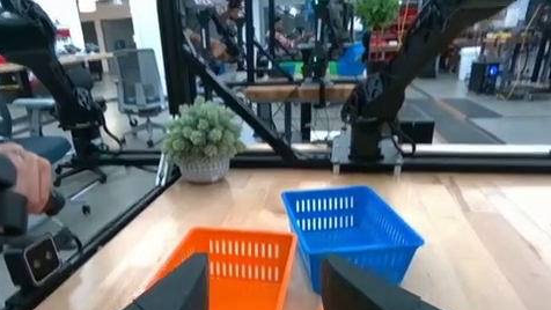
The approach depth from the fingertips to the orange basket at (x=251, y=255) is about 0.233 meters.
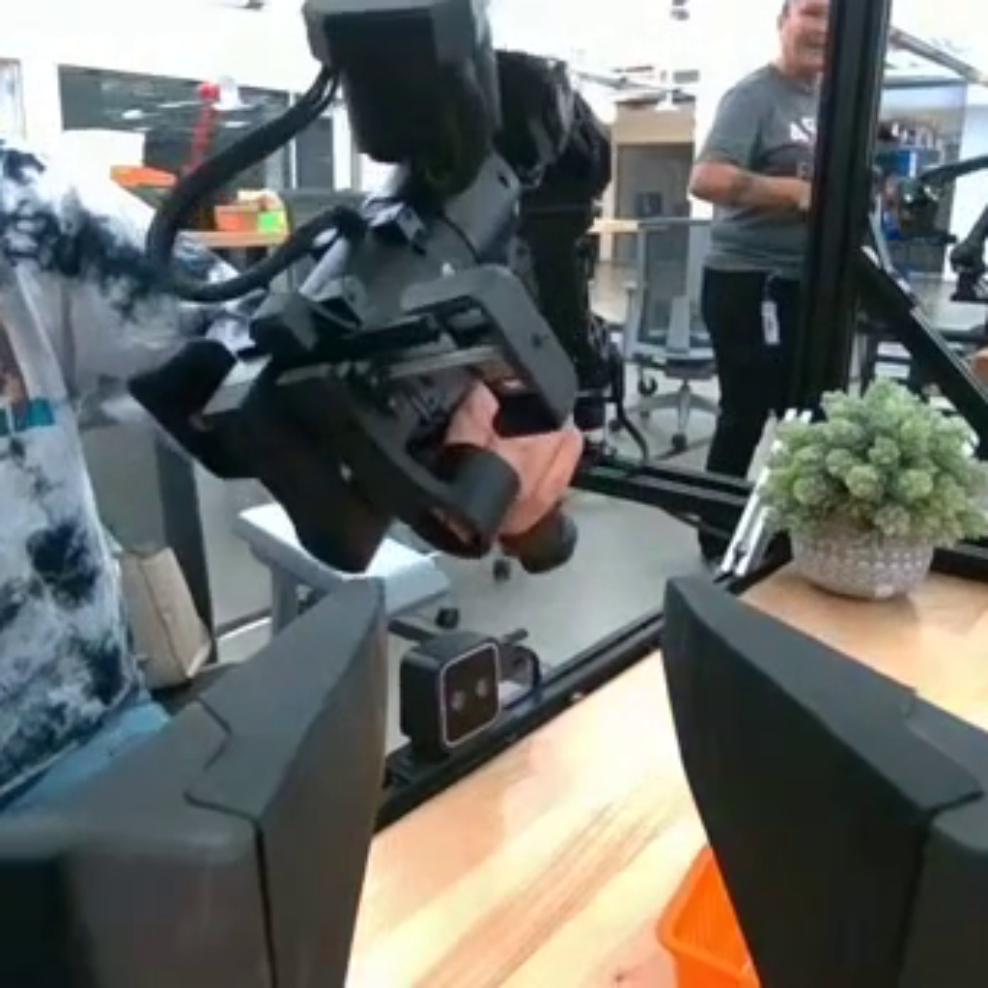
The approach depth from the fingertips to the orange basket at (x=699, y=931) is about 0.136 meters.
